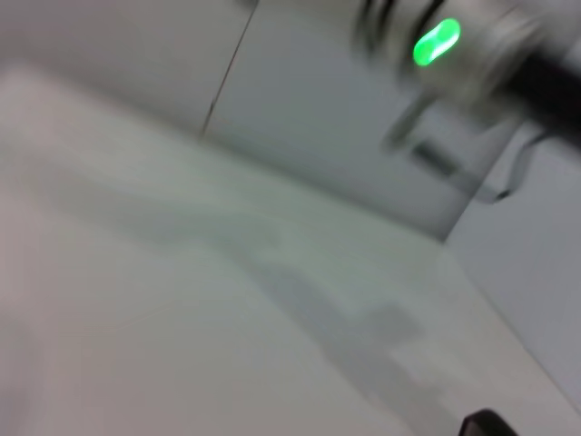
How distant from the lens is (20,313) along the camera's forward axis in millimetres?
315

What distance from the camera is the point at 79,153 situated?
0.525 m

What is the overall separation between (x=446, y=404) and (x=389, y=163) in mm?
355

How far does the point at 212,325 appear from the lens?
0.385 m

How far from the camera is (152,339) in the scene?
0.348 m

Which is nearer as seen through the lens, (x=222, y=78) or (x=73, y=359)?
(x=73, y=359)

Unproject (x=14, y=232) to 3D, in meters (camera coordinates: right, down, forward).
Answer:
(-0.190, 0.008, 0.374)

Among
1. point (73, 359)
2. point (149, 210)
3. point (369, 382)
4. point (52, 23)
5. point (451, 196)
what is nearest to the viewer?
point (73, 359)

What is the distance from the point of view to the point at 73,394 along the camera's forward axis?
28.6 cm

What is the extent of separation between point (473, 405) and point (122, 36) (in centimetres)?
49.8

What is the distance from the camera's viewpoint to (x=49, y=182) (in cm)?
45.3

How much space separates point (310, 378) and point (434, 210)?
0.418m

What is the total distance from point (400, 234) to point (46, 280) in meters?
0.479

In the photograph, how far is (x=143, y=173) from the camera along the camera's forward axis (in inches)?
21.73

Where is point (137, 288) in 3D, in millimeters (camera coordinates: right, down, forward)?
(-111, 48, 385)

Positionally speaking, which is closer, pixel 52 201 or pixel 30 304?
pixel 30 304

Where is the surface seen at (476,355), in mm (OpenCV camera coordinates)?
(165, 125, 508)

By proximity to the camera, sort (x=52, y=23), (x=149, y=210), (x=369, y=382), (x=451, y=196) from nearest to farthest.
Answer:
(x=369, y=382)
(x=149, y=210)
(x=52, y=23)
(x=451, y=196)

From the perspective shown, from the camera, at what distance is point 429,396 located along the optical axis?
0.417m

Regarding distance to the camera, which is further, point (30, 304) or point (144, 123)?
point (144, 123)

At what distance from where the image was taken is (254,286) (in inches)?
17.87

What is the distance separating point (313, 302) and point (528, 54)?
277 millimetres

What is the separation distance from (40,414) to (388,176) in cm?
52.6
